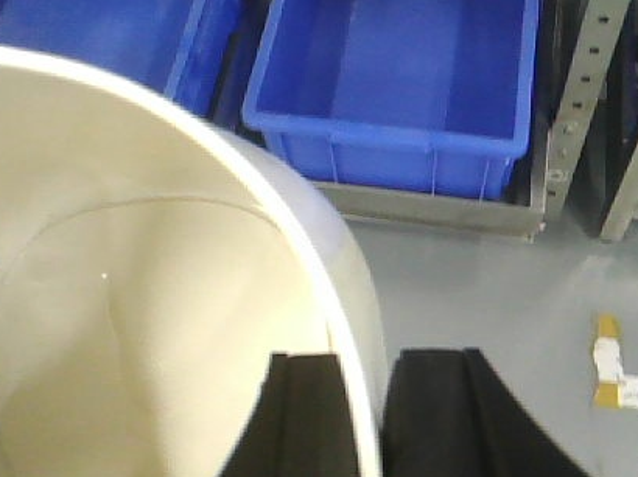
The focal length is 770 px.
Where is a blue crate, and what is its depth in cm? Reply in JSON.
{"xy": [394, 73], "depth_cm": 121.5}
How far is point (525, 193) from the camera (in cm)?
105.1
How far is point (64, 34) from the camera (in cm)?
131.9
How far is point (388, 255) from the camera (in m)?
1.199
